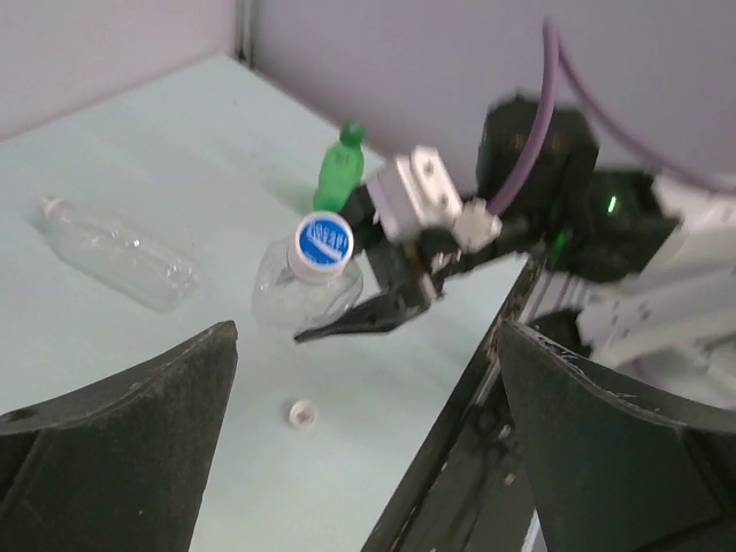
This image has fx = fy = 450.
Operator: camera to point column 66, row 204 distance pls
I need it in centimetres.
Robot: About 56.1cm
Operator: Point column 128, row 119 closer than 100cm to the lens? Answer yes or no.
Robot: Yes
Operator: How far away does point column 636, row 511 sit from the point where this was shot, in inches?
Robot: About 2.9in
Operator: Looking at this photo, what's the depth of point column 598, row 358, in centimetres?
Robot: About 48.1cm
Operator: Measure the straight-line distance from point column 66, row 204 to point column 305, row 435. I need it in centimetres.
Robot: About 41.5cm
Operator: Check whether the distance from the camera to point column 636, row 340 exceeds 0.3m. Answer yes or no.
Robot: Yes
